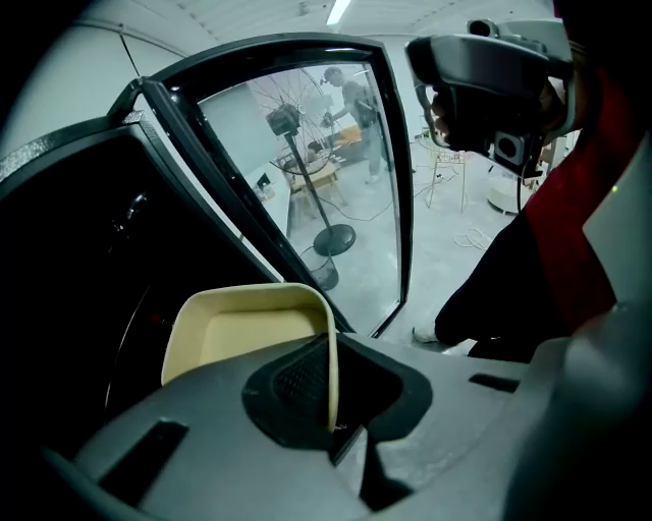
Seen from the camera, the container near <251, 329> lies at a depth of 0.132 m.
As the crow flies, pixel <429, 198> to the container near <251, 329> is 1.827 m.
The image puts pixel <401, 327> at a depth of 0.799 m.
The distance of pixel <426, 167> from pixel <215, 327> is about 2.644 m.
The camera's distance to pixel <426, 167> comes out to 1.784 m.
